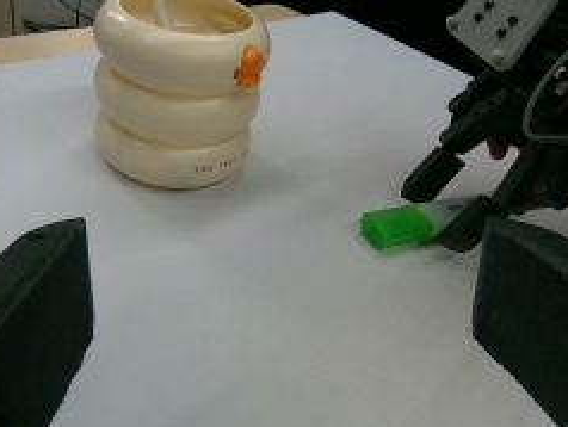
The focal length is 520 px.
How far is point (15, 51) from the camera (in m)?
0.49
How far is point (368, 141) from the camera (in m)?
0.42
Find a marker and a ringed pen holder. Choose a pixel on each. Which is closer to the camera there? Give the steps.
Marker: at (406, 225), depth ≈ 31.6 cm
Ringed pen holder: at (177, 75), depth ≈ 27.1 cm
Compare the depths: 27.1 < 31.6
Closer: ringed pen holder
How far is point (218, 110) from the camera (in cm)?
29.4
